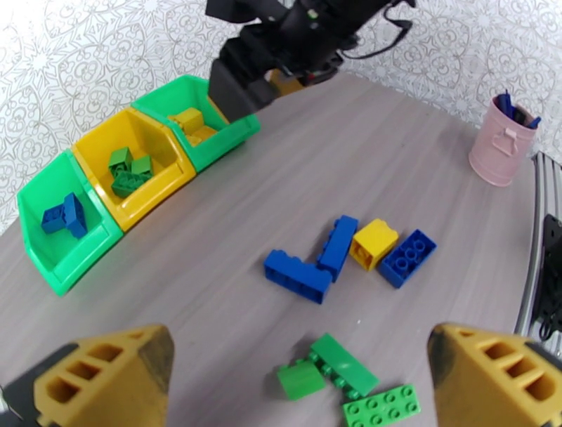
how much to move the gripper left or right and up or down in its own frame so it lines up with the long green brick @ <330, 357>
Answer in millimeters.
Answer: The sideways and vertical offset from the gripper's axis to the long green brick @ <330, 357> is 28 millimeters to the right and 123 millimeters down.
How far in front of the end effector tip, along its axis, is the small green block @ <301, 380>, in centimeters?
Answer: Around 5.7 centimeters forward.
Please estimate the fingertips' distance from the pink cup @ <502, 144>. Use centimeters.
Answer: It's 40.7 centimeters.
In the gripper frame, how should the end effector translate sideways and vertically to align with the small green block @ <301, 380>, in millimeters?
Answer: The sideways and vertical offset from the gripper's axis to the small green block @ <301, 380> is 4 millimeters to the right and 133 millimeters down.
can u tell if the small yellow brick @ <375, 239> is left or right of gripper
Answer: Easy: right.
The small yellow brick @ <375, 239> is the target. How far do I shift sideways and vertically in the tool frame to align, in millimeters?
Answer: To line the gripper up with the small yellow brick @ <375, 239> in its own frame, it should move 81 millimeters to the right and 80 millimeters down.
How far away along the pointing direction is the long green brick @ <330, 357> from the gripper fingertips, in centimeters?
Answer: The long green brick @ <330, 357> is 7.2 centimeters ahead.
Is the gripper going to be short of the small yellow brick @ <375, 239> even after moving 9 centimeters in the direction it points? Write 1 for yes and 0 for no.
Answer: 1
